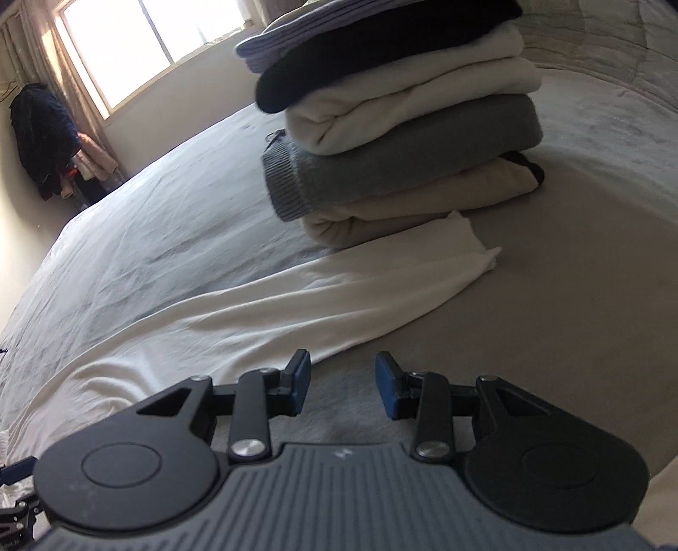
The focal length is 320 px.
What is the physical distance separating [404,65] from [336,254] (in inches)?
5.74

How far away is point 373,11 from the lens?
12.3 cm

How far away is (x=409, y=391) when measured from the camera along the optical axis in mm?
97

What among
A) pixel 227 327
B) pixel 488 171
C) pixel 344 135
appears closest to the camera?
pixel 344 135

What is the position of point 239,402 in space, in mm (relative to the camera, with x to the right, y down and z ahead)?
(-27, 32, 77)

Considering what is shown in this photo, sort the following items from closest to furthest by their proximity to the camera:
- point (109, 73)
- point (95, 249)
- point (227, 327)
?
1. point (227, 327)
2. point (95, 249)
3. point (109, 73)

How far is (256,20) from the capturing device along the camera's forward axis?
161.1 centimetres

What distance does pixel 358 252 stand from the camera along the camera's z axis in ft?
0.771

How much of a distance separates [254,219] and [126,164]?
2.563 meters

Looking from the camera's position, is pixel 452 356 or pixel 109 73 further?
pixel 109 73

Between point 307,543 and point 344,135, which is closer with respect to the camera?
point 307,543

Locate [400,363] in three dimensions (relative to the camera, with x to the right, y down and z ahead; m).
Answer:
(0.032, 0.044, 0.162)

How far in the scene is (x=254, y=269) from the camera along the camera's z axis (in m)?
0.276

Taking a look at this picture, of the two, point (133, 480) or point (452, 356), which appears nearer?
point (133, 480)

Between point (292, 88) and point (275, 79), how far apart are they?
0.011 meters

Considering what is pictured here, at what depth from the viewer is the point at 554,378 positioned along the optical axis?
0.121 m

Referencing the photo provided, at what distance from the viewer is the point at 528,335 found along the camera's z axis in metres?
0.143

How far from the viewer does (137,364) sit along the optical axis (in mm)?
245

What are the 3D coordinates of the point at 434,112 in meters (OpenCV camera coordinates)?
(0.059, -0.108, 0.174)

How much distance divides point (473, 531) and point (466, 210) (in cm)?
22.8

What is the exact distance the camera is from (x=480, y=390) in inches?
3.24

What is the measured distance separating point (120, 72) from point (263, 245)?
272.4 cm

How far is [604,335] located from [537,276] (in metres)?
0.057
